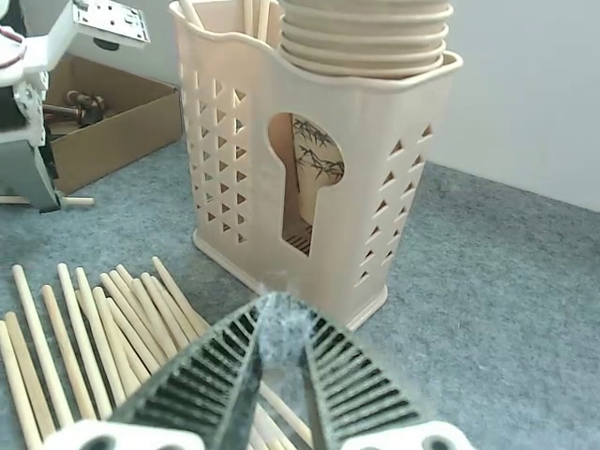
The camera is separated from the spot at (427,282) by 12.1 in.
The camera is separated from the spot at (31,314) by 9.6 in.
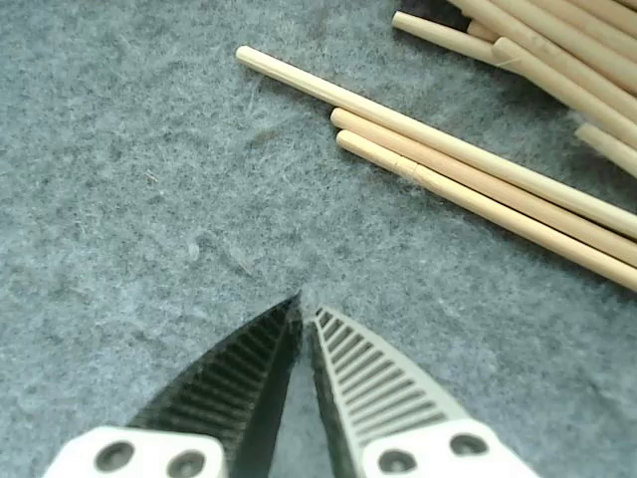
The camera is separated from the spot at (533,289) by 5.2 in.
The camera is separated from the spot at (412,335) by 5.3 in.
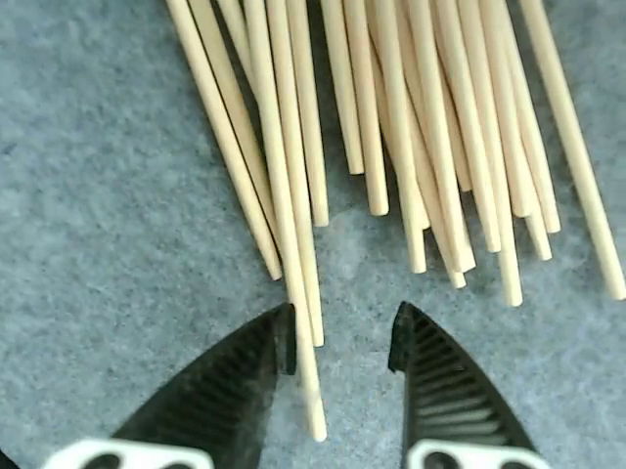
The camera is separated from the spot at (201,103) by 5.4 in.
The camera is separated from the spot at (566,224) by 5.9 in.
